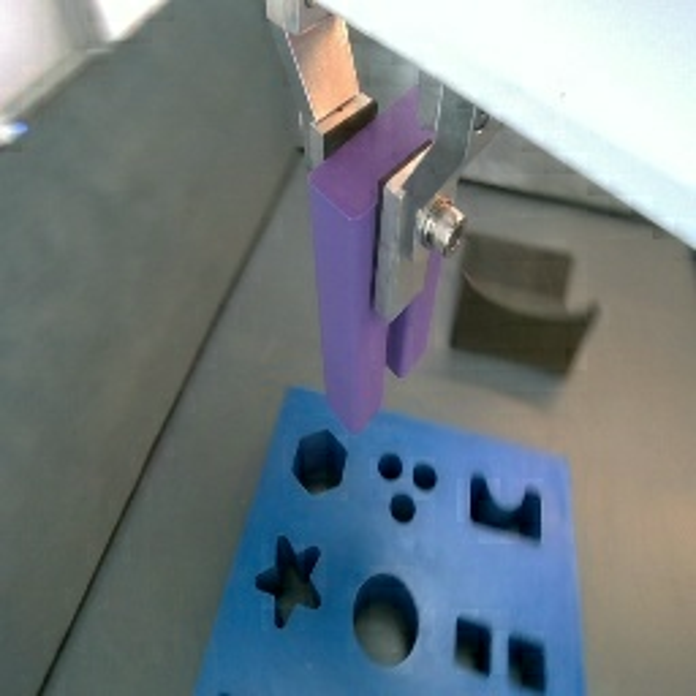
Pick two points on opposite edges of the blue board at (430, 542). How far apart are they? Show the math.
Physical size ≈ 23.2 cm
Endpoints: (243, 542), (572, 542)
Size in pixels = 572 − 243 = 329 px
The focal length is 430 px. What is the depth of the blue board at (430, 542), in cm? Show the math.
Depth = focal length × physical size / size in pixels = 430 × 23.2 / 329 = 30.3 cm
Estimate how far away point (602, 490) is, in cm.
36.8
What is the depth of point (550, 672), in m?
0.258
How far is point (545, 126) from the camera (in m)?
0.070
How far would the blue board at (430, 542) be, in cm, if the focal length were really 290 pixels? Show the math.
Depth = focal length × physical size / size in pixels = 290 × 23.2 / 329 = 20.4 cm
